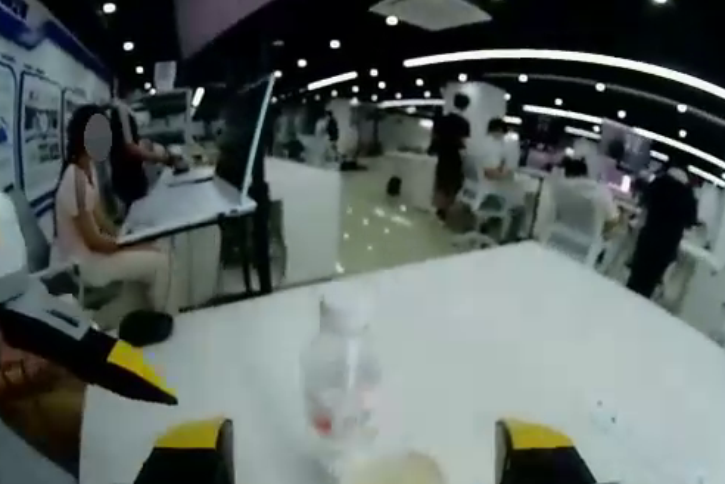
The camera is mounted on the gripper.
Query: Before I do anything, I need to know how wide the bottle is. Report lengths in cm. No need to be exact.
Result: 5 centimetres
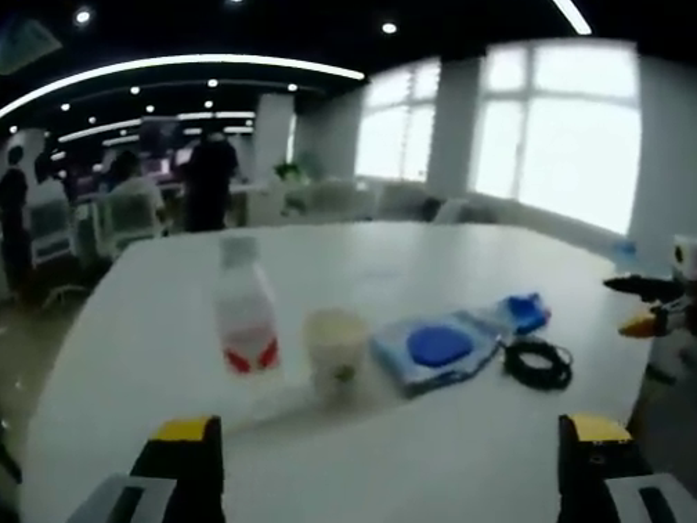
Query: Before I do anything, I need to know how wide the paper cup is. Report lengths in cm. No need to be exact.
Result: 5 centimetres
